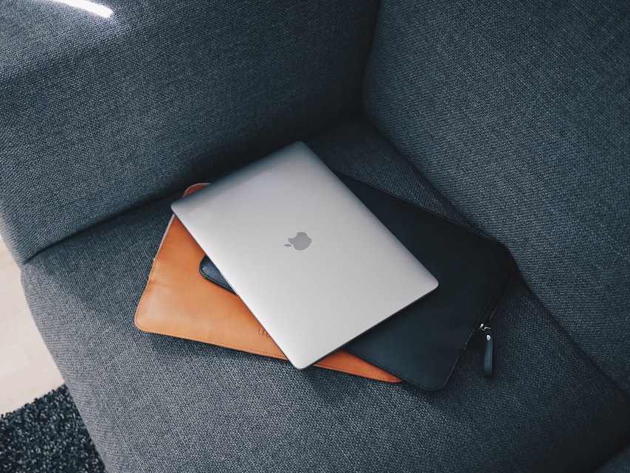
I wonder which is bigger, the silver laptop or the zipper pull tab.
silver laptop
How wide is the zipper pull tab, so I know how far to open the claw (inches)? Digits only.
0.5
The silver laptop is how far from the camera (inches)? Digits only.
42.3
